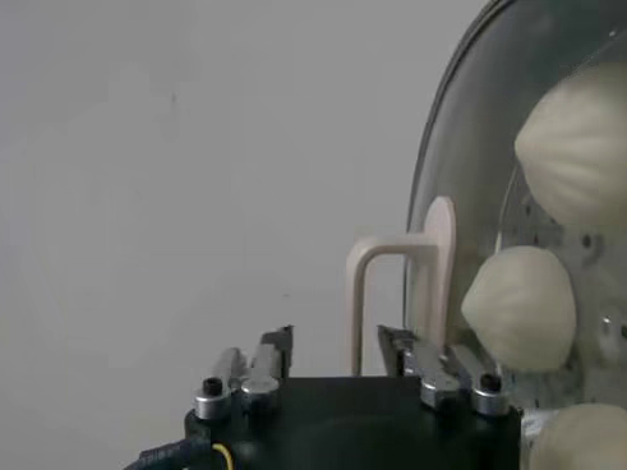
(1) For this image, determine the depth of the steamed baozi at (607, 144). Give it in cm. Digits only.
Solution: 16.9
(2) So how far is the spot at pixel (175, 286) from the steamed baozi at (607, 144)? Give it in cm. Digits only.
Solution: 46.4
(3) From where this photo was taken, how far away is the spot at pixel (216, 268)? Give it in cm. Digits only.
Solution: 51.3
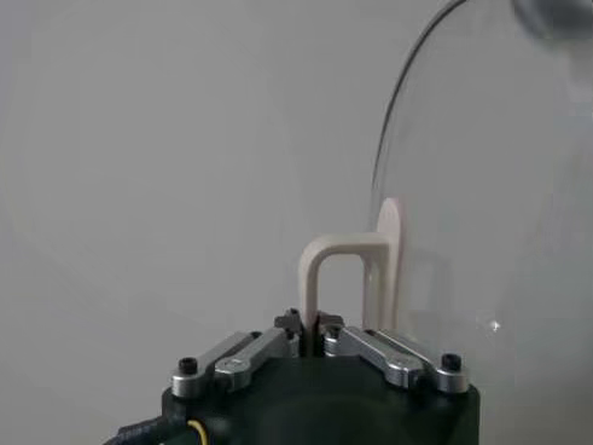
(4) For this image, determine the depth of the spot at pixel (122, 114). Give it in cm. Digits only.
Solution: 61.8
(5) So how far is the spot at pixel (25, 300) from the spot at pixel (370, 184)? Give it in cm. Digits only.
Solution: 70.3
(6) From where this photo was taken, how far away is the spot at pixel (370, 184)? Give it in cm. Digits only.
Solution: 58.4
